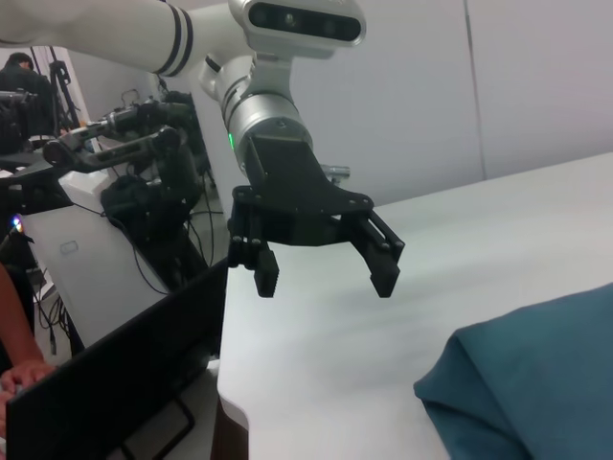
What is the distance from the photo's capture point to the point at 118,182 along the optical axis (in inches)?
69.26

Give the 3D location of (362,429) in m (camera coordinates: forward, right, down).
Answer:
(0.350, 0.030, 0.119)

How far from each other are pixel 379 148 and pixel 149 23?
468mm

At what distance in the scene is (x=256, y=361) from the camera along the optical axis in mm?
460

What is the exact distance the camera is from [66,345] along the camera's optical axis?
178.0 centimetres

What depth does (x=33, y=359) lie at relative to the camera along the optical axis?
1253mm

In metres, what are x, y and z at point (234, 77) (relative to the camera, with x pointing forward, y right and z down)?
(0.476, -0.064, -0.126)

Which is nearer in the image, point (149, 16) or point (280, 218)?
point (280, 218)

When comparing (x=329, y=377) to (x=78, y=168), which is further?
(x=78, y=168)

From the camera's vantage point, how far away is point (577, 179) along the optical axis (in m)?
0.738

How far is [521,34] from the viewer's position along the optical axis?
0.818m

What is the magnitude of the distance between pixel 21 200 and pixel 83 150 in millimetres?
242

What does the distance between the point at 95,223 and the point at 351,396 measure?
1.468 m

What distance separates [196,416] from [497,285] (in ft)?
1.372

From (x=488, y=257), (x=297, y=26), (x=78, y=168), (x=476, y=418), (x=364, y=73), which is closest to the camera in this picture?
(x=476, y=418)

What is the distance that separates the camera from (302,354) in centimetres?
45.7

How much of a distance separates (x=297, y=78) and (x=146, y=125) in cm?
88.3

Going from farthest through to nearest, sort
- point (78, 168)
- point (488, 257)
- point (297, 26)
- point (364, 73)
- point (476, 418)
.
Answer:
point (78, 168) → point (364, 73) → point (488, 257) → point (297, 26) → point (476, 418)

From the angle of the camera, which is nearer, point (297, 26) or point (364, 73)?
point (297, 26)

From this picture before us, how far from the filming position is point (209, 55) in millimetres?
487

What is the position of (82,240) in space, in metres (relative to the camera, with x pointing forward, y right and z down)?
(1.696, -0.666, 0.024)

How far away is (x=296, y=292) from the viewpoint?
22.94 inches

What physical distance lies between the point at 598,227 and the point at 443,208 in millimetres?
208
